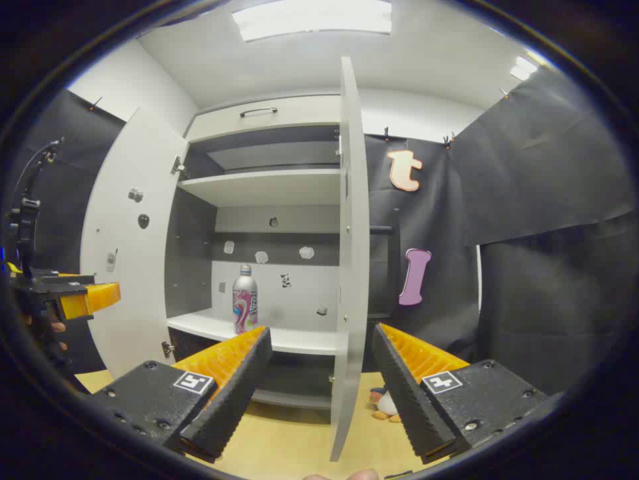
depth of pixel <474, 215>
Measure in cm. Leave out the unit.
84.0
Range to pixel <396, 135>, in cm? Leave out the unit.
111.9
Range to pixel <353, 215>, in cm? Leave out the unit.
17.9
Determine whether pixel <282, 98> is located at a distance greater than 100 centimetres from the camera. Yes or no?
no
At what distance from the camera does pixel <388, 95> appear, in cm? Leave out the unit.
135.0
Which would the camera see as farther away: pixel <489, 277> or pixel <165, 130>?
pixel <489, 277>
